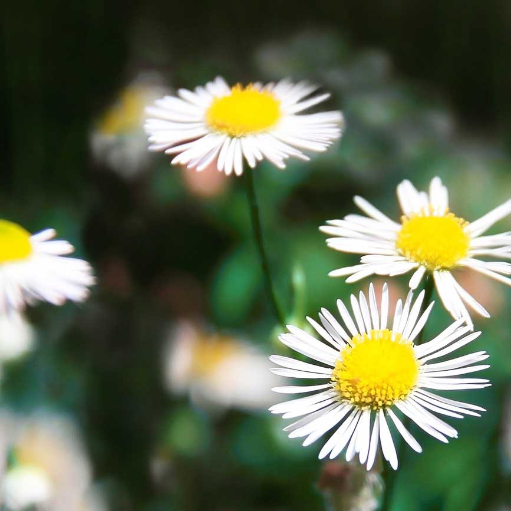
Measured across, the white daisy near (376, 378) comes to 0.7 in.
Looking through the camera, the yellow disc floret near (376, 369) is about 4.0 in away.
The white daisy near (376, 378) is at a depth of 4.0 in.
